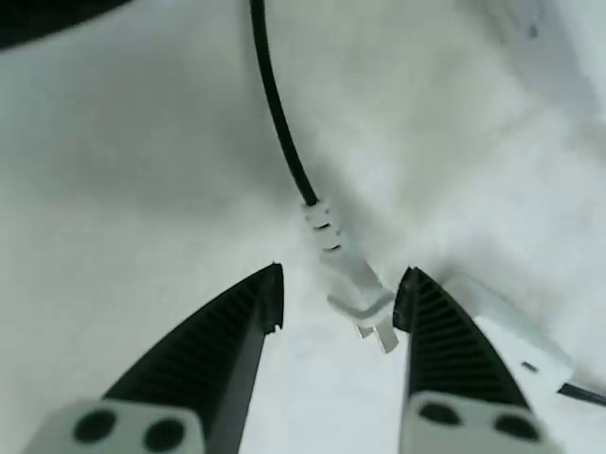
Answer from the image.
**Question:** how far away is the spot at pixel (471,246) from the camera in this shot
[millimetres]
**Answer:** About 142 mm.

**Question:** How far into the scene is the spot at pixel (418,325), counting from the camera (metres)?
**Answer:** About 0.104 m.

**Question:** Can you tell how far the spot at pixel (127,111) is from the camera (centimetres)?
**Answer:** About 12.3 cm.

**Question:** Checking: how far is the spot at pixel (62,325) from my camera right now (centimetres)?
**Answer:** About 15.4 cm.

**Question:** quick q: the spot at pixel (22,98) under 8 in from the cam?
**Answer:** Yes.

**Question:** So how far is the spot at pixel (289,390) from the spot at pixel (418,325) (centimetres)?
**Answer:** About 8.3 cm.

